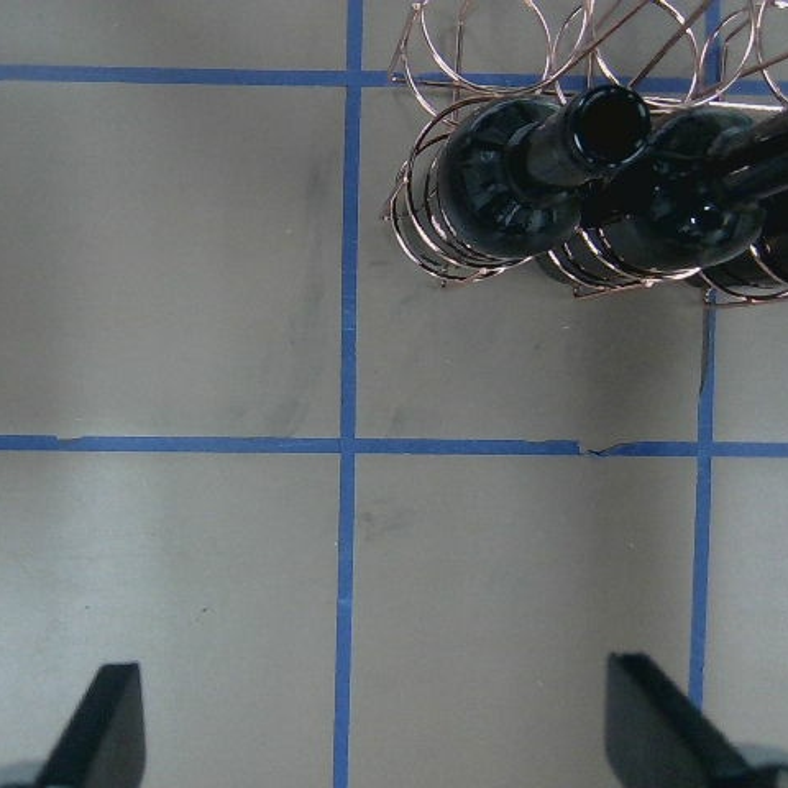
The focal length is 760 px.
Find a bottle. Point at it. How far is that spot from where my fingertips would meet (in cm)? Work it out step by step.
Where the fingertips would meet: pixel (369, 674), depth ≈ 16.0 cm
Bottle: pixel (678, 212), depth ≈ 33.2 cm
Forward = object depth - fingertip depth = 33.2 - 16.0 = 17.2 cm
Right of the fingertips ≈ 14.7 cm
Down from the fingertips ≈ -13.7 cm
Distance = sqrt(forward^2 + right^2 + down^2) = sqrt(17.2^2 + 14.7^2 + (-13.7)^2) = 26.5 cm
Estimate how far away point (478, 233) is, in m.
0.336
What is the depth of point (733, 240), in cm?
33.8
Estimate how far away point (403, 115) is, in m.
0.490
